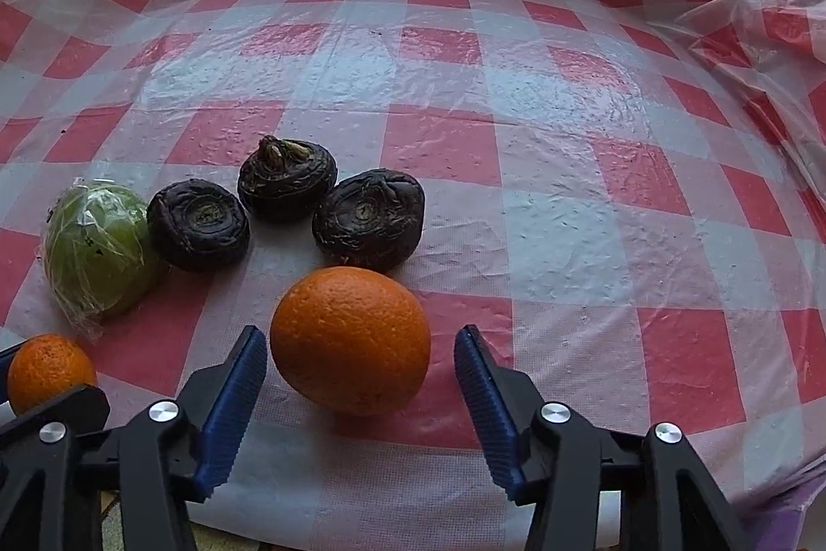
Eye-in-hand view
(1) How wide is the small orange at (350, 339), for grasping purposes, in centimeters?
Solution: 4.2
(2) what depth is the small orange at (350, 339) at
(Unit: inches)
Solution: 3.6
